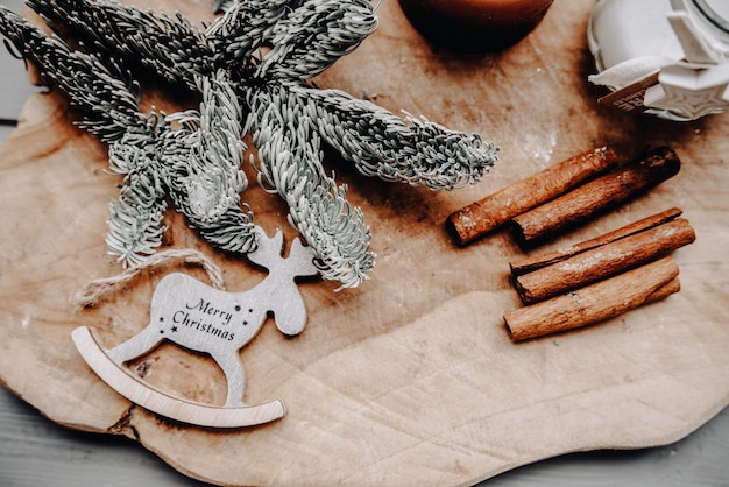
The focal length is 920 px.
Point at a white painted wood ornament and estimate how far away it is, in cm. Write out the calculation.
Location: (210, 336)
Edges: (114, 389), (317, 270)
Span in the image = sqrt((317 - 114)^2 + (389 - 270)^2) = 235 px
True span ≈ 9.7 cm
Distance = focal length * true span / span in the image = 920 * 9.7 / 235 = 38.0 cm
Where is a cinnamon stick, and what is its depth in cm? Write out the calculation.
Location: (604, 260)
Edges: (518, 293), (693, 230)
Span in the image = sqrt((693 - 518)^2 + (293 - 230)^2) = 186 px
True span ≈ 8.0 cm
Distance = focal length * true span / span in the image = 920 * 8.0 / 186 = 39.6 cm
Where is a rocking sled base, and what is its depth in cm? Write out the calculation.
Location: (163, 399)
Edges: (75, 343), (280, 417)
Span in the image = sqrt((280 - 75)^2 + (417 - 343)^2) = 218 px
True span ≈ 8.8 cm
Distance = focal length * true span / span in the image = 920 * 8.8 / 218 = 37.1 cm
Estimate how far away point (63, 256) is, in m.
0.39
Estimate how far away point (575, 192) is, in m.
0.41
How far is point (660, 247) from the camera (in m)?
0.40
